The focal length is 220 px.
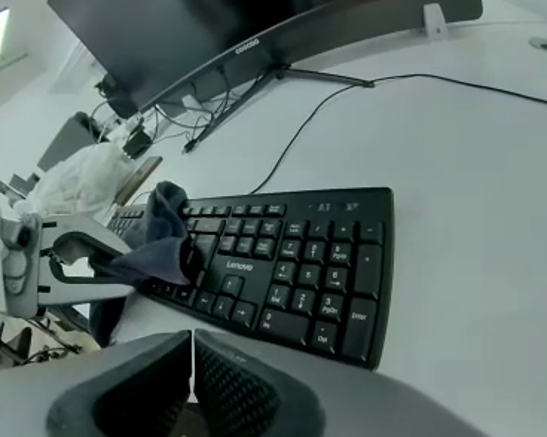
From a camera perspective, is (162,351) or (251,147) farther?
(251,147)

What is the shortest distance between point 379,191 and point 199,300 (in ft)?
0.587

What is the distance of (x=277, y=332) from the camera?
5.96 inches

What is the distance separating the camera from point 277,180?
10.81 inches

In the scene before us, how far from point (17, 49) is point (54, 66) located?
0.839m

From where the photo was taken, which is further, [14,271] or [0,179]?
[0,179]

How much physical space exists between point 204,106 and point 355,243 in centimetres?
55.4

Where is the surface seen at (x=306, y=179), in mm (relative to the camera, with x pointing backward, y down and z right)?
(-258, -43, 38)

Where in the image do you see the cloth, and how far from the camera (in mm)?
(156,225), 225 mm

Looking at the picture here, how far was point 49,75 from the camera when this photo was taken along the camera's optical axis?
2356 millimetres

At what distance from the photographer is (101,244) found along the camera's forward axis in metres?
0.178

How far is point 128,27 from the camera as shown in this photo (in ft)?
0.939

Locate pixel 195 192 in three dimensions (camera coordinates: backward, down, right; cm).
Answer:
(-33.1, -4.1, -11.8)

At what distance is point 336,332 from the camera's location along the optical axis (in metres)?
0.140

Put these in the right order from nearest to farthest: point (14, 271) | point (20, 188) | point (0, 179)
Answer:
point (14, 271), point (20, 188), point (0, 179)

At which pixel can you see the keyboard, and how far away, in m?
(309, 259), 0.175 m

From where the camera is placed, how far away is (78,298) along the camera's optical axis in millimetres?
146

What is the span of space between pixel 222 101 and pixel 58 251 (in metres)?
0.498

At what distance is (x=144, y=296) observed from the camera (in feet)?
0.741
